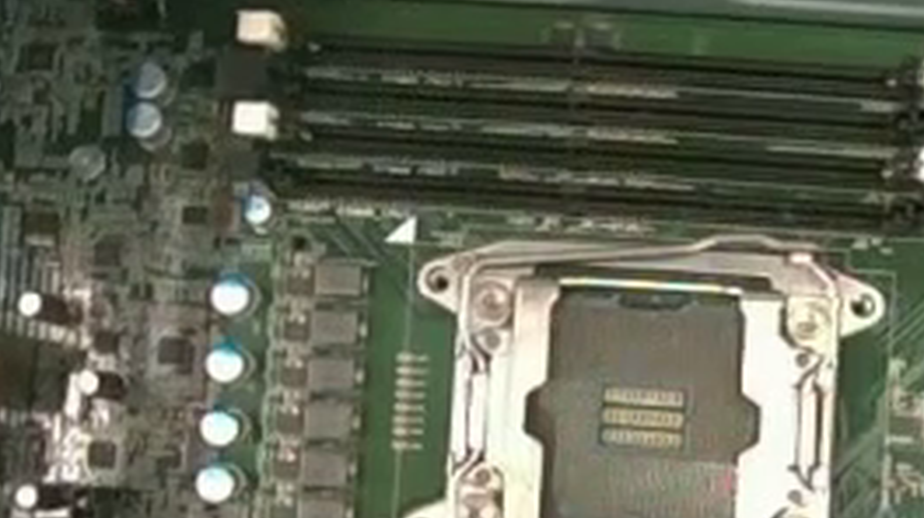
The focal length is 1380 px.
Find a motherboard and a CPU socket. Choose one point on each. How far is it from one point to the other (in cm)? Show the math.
Motherboard: at (488, 456), depth ~ 30.3 cm
CPU socket: at (642, 390), depth ~ 30.4 cm
Offset across the image ~ 3.7 cm
Depth offset = 30.4 - 30.3 = 0.1 cm
Straight-line distance = sqrt(offset across the image**2 + depth offset**2) = sqrt(3.7**2 + 0.1**2) = 3.7 cm
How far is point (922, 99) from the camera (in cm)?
29.6
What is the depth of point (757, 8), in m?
0.305
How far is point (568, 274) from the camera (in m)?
0.305
